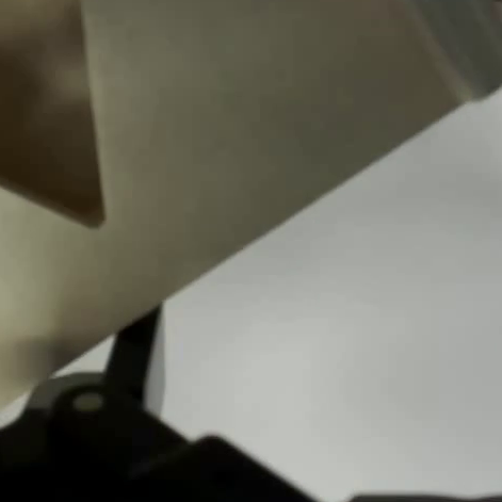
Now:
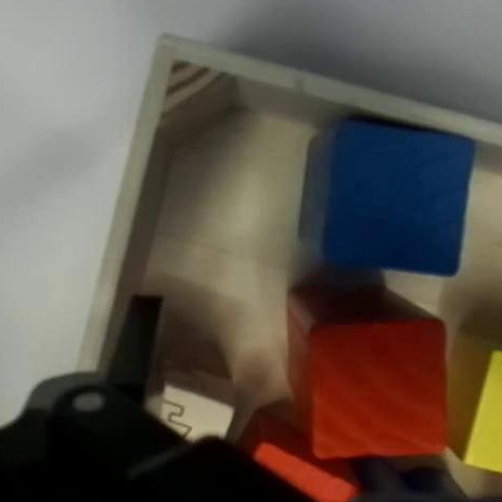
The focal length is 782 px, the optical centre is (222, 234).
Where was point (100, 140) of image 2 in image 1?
out of view
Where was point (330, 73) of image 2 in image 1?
out of view
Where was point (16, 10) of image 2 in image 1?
out of view
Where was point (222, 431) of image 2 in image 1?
out of view
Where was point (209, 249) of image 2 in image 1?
out of view
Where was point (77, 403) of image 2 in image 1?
on the gripper
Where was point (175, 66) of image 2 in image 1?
out of view
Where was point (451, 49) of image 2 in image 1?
out of view
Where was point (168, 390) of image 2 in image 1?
out of view
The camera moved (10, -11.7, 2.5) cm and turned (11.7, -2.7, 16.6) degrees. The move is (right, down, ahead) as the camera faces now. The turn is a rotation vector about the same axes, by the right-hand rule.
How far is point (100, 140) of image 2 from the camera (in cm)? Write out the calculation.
Match in image 1: out of view, so can't triangulate
Estimated depth ≈ 22.9 cm
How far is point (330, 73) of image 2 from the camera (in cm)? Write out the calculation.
Match in image 1: out of view, so can't triangulate
Estimated depth ≈ 22.7 cm
